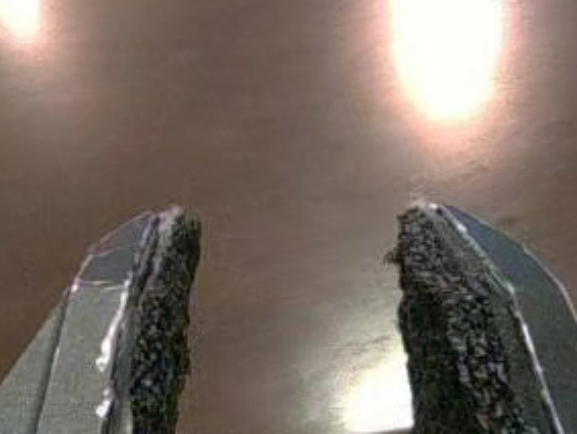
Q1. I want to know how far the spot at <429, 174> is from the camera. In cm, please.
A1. 26.1cm.

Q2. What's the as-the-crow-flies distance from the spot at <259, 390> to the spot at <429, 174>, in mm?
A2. 90mm.

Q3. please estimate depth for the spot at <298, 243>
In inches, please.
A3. 9.8in.

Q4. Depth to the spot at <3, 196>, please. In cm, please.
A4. 29.8cm.

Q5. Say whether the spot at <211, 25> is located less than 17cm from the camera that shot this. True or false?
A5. False.

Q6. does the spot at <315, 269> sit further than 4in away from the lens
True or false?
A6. True.

